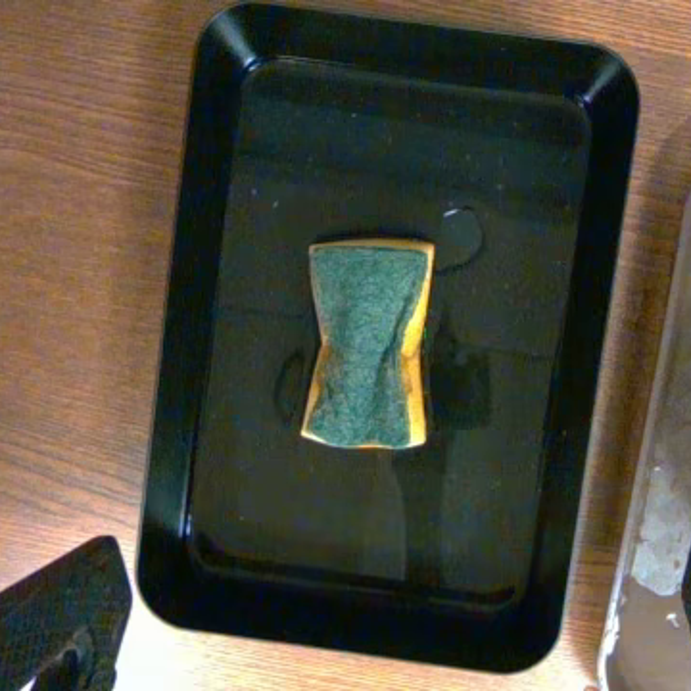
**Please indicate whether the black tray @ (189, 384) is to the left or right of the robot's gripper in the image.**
left

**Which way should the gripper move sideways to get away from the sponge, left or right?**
right

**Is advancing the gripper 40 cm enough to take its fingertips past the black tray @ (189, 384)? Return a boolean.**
True

